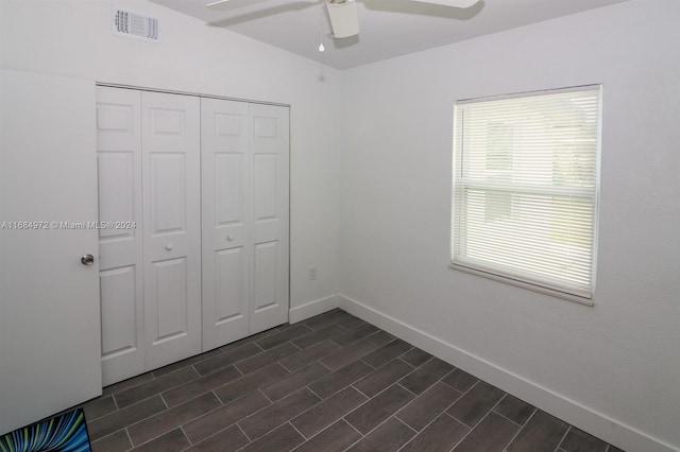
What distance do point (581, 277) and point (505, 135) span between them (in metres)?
1.03

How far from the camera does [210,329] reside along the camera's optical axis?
3121 millimetres

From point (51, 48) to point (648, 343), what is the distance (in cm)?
372

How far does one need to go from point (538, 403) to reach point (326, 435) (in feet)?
4.56

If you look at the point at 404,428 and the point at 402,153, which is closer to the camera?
the point at 404,428

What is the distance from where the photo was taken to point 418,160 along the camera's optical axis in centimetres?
313

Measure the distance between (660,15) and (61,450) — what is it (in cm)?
386

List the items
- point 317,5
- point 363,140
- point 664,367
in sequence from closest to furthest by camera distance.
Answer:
1. point 664,367
2. point 317,5
3. point 363,140

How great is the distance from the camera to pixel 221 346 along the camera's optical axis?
3197mm

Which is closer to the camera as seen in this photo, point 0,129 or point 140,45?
point 0,129

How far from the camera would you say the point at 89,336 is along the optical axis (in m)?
2.42

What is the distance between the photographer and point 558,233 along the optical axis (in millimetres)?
2383

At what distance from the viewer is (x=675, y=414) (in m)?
1.97

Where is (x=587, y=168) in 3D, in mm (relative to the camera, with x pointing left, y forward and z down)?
(-1443, 2232, -338)

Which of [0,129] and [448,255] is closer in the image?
[0,129]

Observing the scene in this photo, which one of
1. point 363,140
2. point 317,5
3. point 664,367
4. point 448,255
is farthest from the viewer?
point 363,140

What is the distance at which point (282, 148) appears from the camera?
11.2 feet

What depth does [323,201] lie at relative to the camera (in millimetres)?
3822

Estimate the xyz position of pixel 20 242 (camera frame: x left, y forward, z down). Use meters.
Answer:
(1.79, 2.14, 0.09)

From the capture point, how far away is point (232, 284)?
3.23 m

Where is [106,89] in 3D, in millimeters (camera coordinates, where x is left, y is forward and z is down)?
(1501, 2459, -879)

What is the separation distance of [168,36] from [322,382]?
265 centimetres

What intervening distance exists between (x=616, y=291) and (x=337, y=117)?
274 cm
